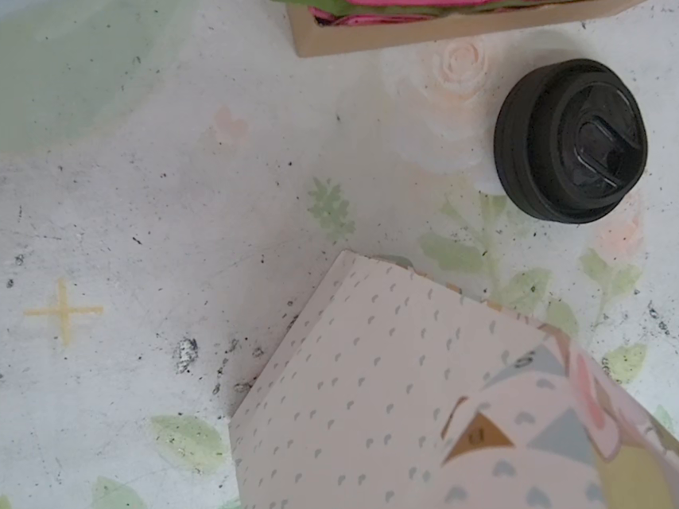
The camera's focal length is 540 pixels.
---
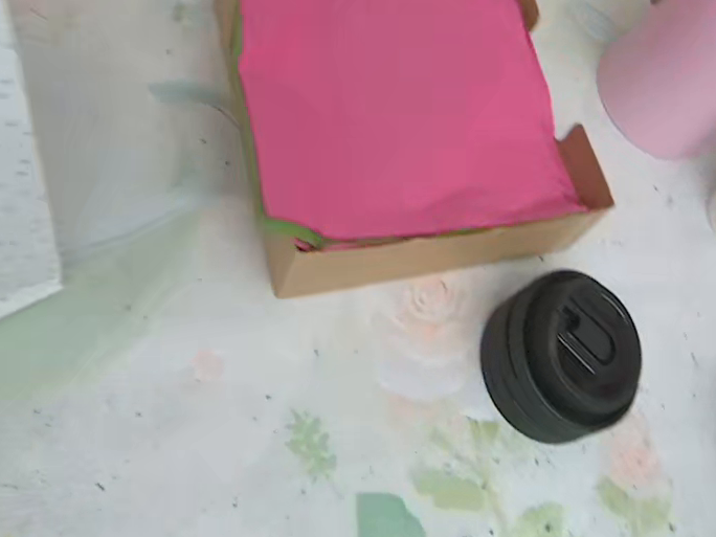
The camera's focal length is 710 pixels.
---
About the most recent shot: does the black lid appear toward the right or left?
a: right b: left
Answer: a
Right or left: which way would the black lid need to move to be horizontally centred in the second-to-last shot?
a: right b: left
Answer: b
